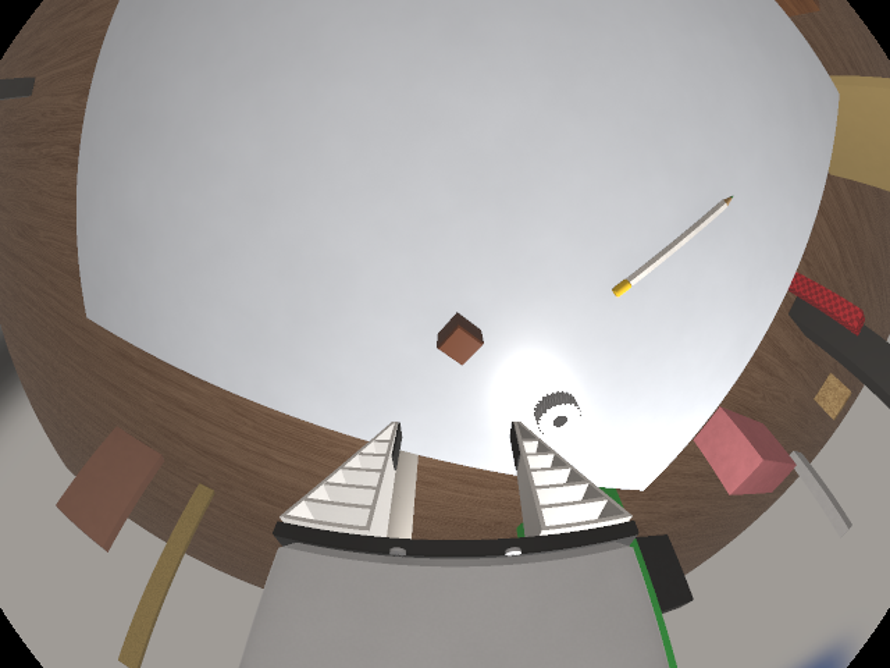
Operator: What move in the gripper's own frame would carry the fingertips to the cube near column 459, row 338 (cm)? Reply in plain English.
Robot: 0.2cm to the right, 0.8cm up and 7.5cm forward to reach the cube near column 459, row 338.
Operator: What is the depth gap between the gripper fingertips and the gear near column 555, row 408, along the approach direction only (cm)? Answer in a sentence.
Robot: It's 8.4cm.
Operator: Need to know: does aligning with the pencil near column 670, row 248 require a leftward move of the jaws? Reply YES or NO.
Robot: NO
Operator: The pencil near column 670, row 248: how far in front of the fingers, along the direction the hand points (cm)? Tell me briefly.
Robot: Something like 9.2cm.
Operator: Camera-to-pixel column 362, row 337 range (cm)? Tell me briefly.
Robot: Roughly 23.2cm from the viewpoint.
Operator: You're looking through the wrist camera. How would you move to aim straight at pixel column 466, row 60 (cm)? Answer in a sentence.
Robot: The offset is 0.6cm to the right and 18.4cm up.
